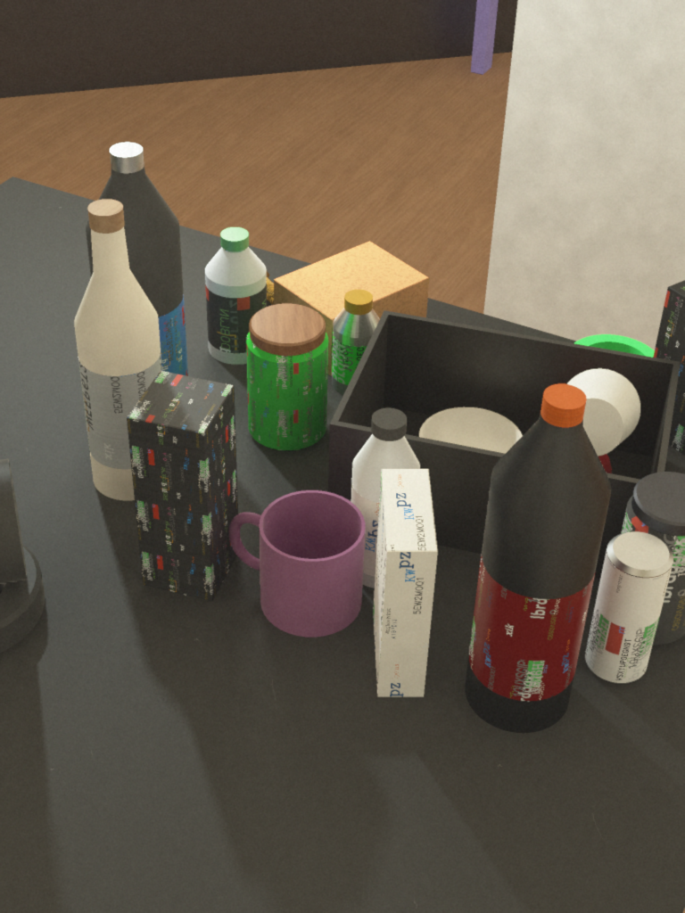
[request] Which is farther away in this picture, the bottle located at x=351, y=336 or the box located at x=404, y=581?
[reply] The bottle
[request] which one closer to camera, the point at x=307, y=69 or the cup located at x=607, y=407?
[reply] The cup located at x=607, y=407
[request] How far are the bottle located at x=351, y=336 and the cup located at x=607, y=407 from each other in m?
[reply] ~0.32 m
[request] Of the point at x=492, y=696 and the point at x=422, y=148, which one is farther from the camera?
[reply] The point at x=422, y=148
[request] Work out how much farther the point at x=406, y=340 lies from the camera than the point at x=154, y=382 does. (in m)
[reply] ~0.24 m
